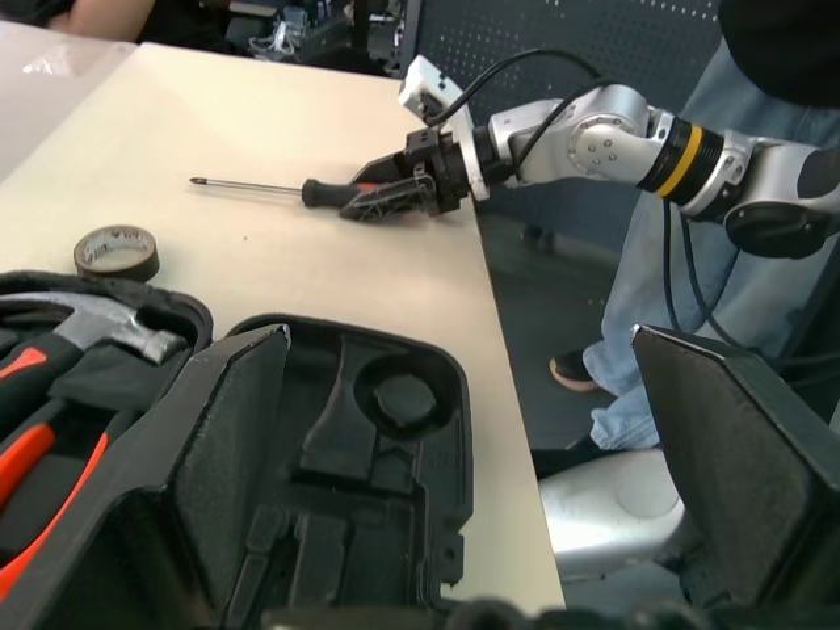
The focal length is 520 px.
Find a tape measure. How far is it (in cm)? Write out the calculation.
Location: (114, 250)
Edges: (75, 247), (157, 256)
Size in pixels = sqrt((157 - 75)**2 + (256 - 247)**2) = 82 px
Actual size ~ 5.5 cm
Distance = focal length * actual size / size in pixels = 520 * 5.5 / 82 = 34.9 cm
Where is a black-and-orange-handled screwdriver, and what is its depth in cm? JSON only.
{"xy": [316, 193], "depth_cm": 44.2}
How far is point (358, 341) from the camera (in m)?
0.307
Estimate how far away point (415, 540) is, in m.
0.239
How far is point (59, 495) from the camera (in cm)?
22.3
